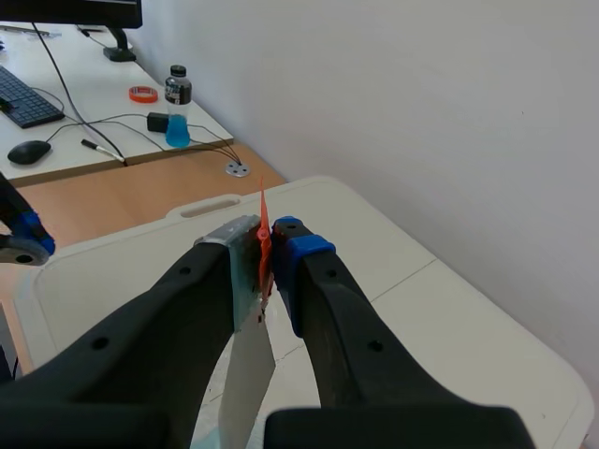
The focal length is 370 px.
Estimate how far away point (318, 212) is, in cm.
64.3
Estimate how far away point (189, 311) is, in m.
0.083
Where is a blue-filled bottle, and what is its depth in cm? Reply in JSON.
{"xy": [178, 93], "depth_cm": 97.3}
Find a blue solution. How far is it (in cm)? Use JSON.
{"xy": [178, 133], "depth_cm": 107.2}
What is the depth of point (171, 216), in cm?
55.6
